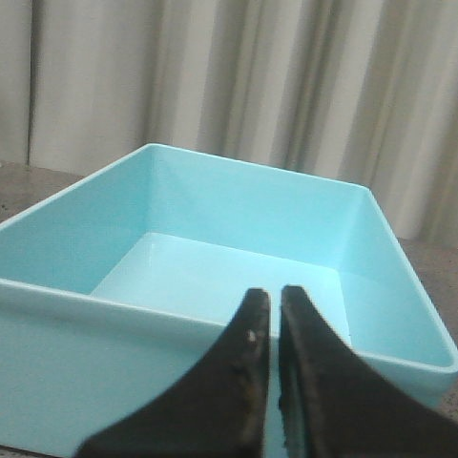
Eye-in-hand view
To reach the blue box @ column 147, row 309, the hand has to go left.
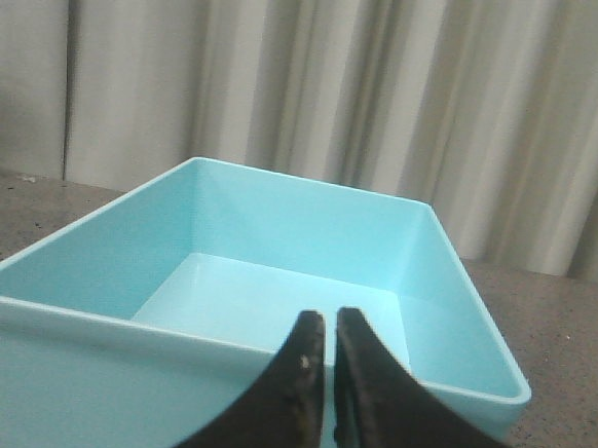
To reach the blue box @ column 147, row 312, the hand has to go left.
